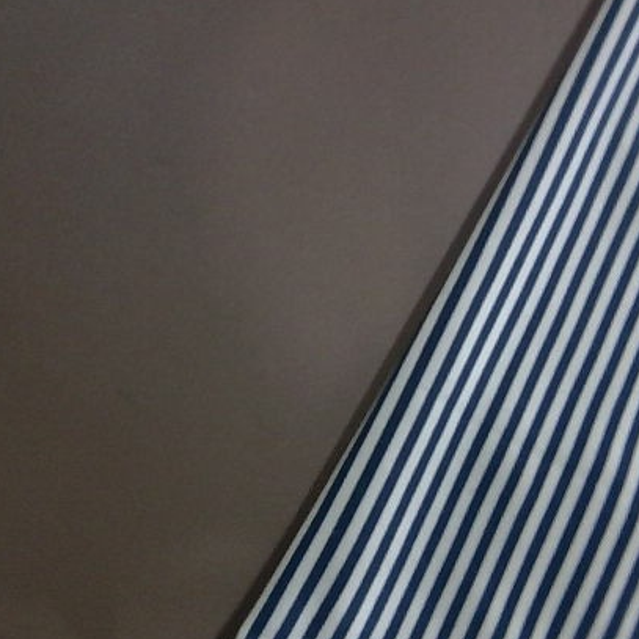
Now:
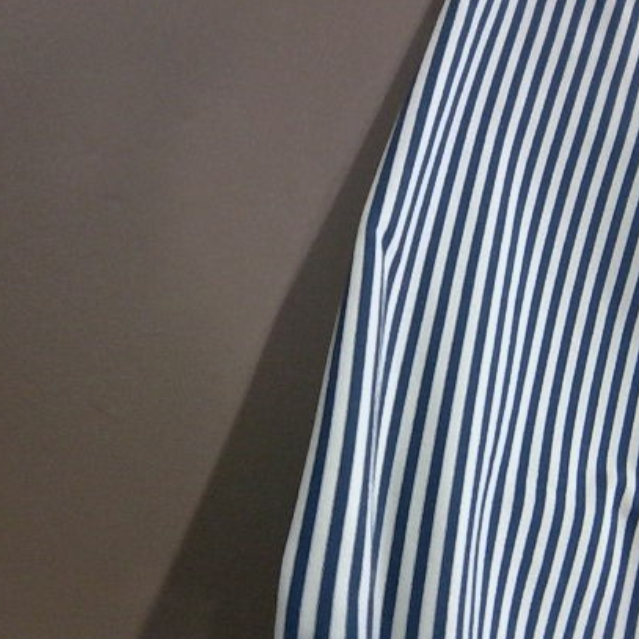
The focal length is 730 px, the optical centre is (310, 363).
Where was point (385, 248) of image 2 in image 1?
moved
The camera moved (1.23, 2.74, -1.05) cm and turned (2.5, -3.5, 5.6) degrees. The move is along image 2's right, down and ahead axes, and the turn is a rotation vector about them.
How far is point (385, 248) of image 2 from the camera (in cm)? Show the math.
Match in image 1: it moved, so can't triangulate
Depth by eye ~ 22.6 cm
